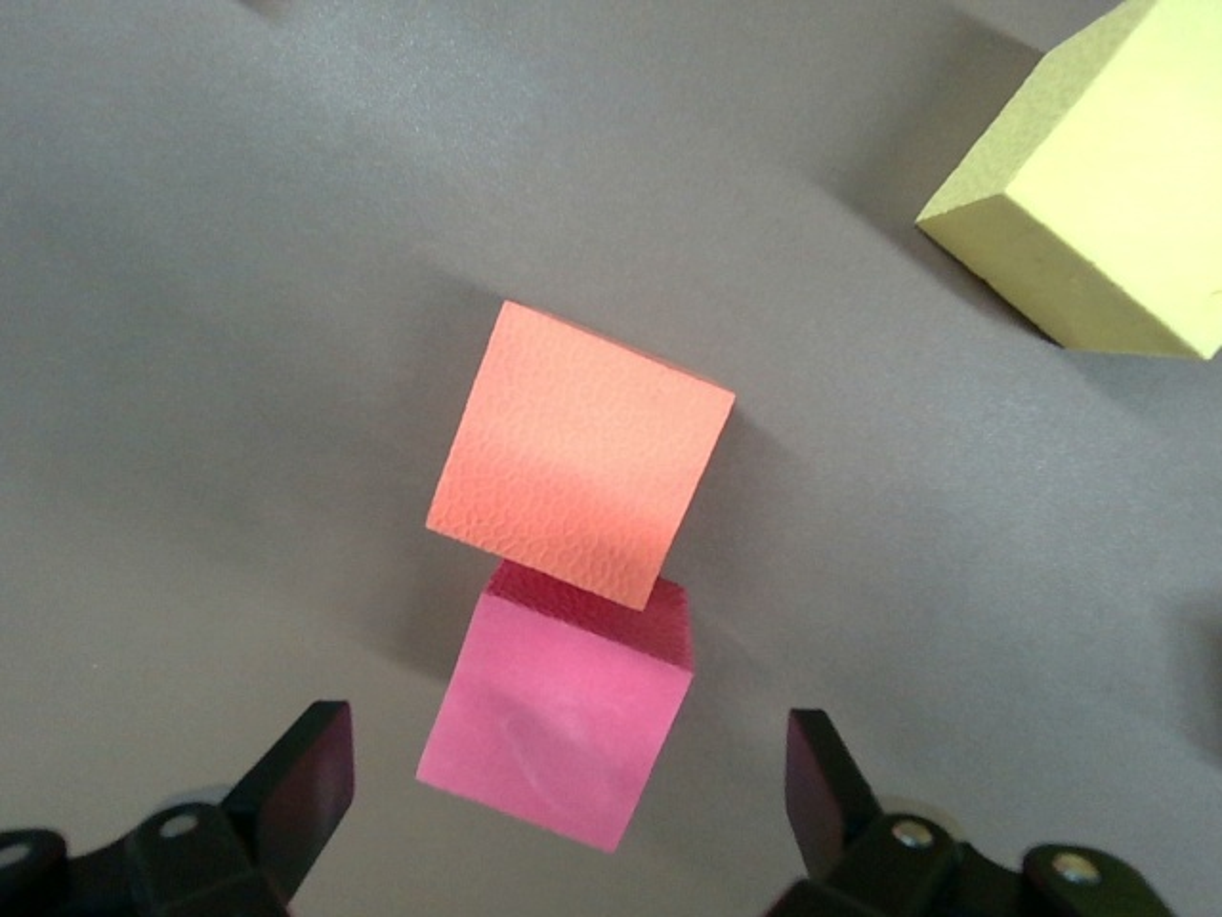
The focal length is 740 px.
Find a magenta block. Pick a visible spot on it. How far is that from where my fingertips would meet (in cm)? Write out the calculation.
Where the fingertips would meet: at (570, 746), depth ≈ 16.4 cm
Magenta block: at (569, 679), depth ≈ 19.5 cm
Ahead = object depth - fingertip depth = 19.5 - 16.4 = 3.1 cm
Right of the fingertips ≈ -0.2 cm
Down from the fingertips ≈ -0.6 cm
Straight-line distance = sqrt(ahead^2 + right^2 + down^2) = sqrt(3.1^2 + (-0.2)^2 + (-0.6)^2) = 3.2 cm
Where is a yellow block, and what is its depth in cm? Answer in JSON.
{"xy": [1083, 205], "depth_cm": 16.7}
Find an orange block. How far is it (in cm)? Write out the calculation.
Pixel: (583, 444)
Edges: (465, 412), (687, 500)
Size in the image = sqrt((687 - 465)^2 + (500 - 412)^2) = 239 px
Actual size ≈ 5.8 cm
Distance = focal length * actual size / size in the image = 740 * 5.8 / 239 = 18.0 cm
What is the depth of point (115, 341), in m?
0.24
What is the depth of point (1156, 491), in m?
0.24
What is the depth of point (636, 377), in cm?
17.7
